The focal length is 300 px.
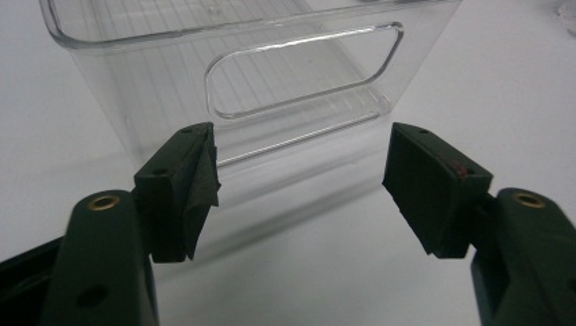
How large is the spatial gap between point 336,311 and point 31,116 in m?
0.182

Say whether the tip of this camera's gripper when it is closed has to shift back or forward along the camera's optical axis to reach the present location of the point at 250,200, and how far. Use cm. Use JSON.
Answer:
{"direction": "forward", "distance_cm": 4.1}

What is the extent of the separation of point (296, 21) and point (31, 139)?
0.479 feet

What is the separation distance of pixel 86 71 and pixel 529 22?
0.382 meters

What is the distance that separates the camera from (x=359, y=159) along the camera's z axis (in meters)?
0.171

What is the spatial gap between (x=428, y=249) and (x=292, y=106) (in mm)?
118

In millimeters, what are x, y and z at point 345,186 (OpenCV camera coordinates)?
(31, 13, 160)

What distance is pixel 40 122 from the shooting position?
0.502 ft

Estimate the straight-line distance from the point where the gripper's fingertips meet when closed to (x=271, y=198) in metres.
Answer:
0.050

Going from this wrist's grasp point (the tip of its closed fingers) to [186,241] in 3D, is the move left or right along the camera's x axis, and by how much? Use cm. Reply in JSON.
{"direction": "left", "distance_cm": 3.2}

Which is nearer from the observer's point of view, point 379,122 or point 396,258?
point 396,258

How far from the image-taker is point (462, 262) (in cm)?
14.7

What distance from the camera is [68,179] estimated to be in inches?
5.47

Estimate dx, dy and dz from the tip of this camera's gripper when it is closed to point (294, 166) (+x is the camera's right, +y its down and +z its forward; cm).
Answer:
(-0.2, 0.6, 5.5)

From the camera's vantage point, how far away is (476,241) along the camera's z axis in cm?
7.8

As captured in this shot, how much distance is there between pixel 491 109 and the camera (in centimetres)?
21.1

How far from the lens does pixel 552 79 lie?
9.60 inches

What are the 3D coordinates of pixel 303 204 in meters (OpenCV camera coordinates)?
(0.008, 0.021, 0.151)

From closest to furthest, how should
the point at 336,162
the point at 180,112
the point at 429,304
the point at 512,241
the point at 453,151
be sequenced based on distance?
the point at 512,241
the point at 453,151
the point at 180,112
the point at 429,304
the point at 336,162

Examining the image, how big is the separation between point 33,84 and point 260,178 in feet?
0.458

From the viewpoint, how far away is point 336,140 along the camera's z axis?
0.176 meters

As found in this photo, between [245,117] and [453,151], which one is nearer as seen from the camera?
[453,151]

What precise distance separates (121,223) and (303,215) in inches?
3.78

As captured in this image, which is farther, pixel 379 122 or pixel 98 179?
pixel 379 122

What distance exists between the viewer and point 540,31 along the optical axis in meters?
0.285

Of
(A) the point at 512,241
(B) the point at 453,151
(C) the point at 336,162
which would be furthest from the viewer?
(C) the point at 336,162

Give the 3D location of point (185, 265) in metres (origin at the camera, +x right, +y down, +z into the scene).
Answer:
(-0.045, 0.045, 0.129)
